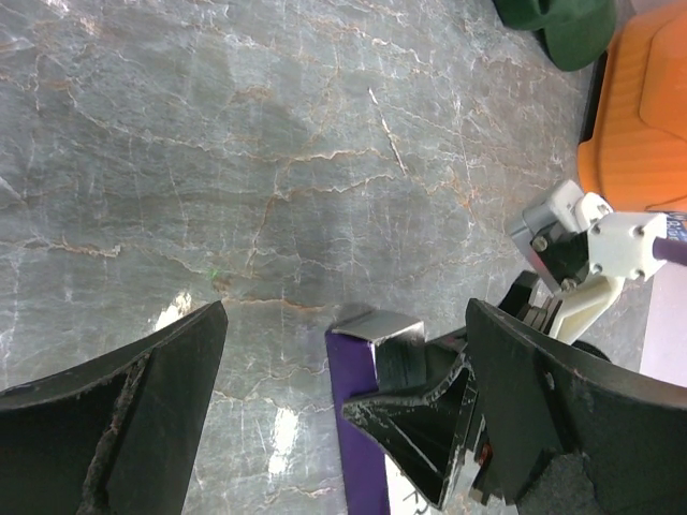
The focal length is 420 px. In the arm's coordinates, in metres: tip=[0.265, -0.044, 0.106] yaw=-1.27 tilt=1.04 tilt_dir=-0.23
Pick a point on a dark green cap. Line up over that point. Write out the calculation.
Dark green cap: pixel (578, 27)
Going straight down, the gripper lands at: (226, 288)
Error right in the picture ~ 0.352 m
Error up in the picture ~ 0.235 m
Picture right, in the arm's axes = (cos(yaw), sin(yaw)) = (cos(-1.27), sin(-1.27)) = (0.296, -0.955)
Picture up, in the arm's axes = (-sin(yaw), cos(yaw)) = (0.955, 0.296)
Move = error right * picture right + error up * picture up = 0.352 * (0.296, -0.955) + 0.235 * (0.955, 0.296) = (0.329, -0.267) m
New position = tip + move = (0.265, -0.044) + (0.329, -0.267) = (0.594, -0.311) m
Distance to move = sqrt(0.329**2 + (-0.267)**2) = 0.424 m
Lined up before moving (within 0.02 m)? 0.424 >= 0.02, so no
